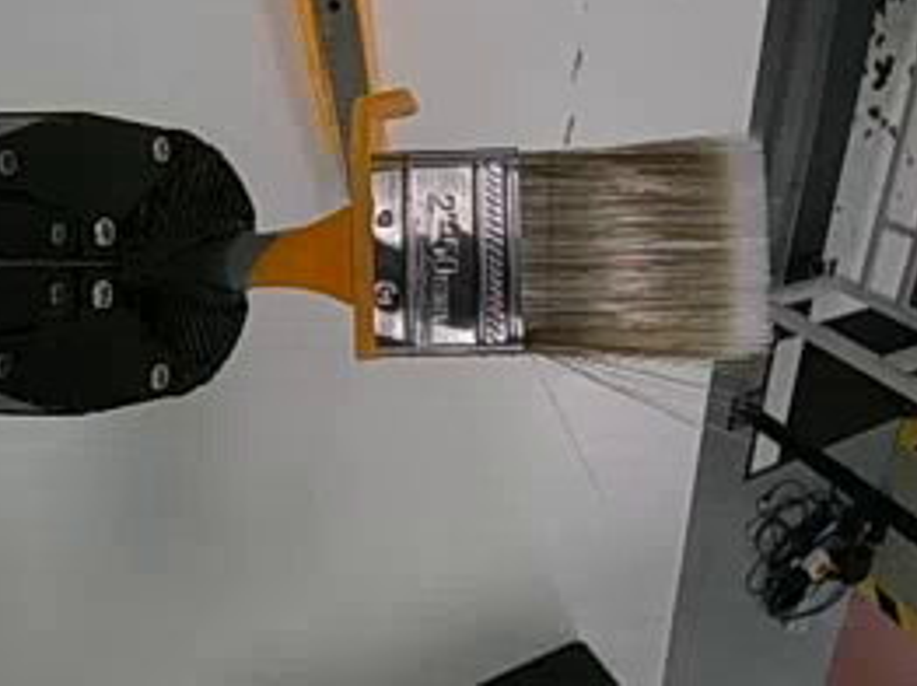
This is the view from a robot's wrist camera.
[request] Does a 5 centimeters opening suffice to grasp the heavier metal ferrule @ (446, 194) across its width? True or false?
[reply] true
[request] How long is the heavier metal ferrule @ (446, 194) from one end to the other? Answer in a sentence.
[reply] It measures roughly 4.7 centimeters.
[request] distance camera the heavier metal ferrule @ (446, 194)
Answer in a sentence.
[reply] It's about 18.0 centimeters away.
